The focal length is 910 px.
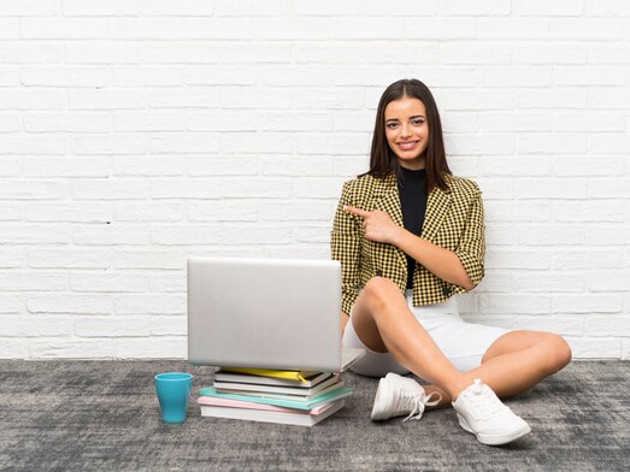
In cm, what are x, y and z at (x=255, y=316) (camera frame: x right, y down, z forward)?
(-15, 21, 233)

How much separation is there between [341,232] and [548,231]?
802 mm

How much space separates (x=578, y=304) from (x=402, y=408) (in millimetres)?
1130

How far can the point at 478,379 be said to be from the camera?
2.32m

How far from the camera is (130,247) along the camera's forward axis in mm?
3266

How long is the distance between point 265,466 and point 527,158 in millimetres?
1664

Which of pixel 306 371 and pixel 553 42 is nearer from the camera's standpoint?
pixel 306 371

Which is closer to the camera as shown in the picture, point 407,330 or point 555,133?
point 407,330

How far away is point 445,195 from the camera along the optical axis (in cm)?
296

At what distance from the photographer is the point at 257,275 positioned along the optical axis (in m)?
2.32

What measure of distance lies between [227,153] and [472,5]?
1004 mm

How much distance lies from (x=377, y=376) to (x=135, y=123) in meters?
1.23

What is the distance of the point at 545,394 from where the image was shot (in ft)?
9.00

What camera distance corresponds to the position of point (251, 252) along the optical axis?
10.7ft

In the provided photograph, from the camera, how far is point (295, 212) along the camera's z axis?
128 inches

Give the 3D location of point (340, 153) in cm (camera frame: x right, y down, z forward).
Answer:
(9, -29, 322)

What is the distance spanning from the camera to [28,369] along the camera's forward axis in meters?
3.15

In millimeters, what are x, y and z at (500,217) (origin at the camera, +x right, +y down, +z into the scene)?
(660, -66, 3244)

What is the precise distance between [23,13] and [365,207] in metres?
1.39

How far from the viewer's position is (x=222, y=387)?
97.1 inches
